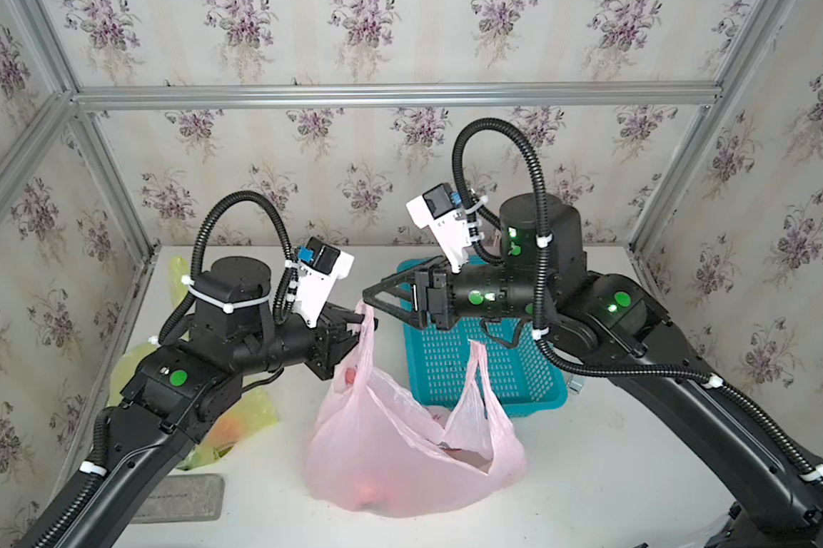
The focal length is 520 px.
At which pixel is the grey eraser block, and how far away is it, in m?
(173, 498), 0.820 m
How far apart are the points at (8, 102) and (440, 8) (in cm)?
70.9
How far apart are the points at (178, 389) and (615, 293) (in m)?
0.396
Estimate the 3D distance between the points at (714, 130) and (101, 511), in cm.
115.2
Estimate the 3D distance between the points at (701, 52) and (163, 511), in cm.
120.2
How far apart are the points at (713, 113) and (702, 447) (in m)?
0.793
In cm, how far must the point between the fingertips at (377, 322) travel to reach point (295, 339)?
12.7
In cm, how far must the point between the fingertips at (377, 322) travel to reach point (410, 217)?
15.5
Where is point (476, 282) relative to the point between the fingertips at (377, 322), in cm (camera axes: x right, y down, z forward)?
10.1, -4.7, -11.3
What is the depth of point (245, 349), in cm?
52.5
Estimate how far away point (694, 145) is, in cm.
103.7
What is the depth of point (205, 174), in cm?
110.3
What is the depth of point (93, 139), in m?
1.000
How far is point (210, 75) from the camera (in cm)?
95.0
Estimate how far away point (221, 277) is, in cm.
48.3
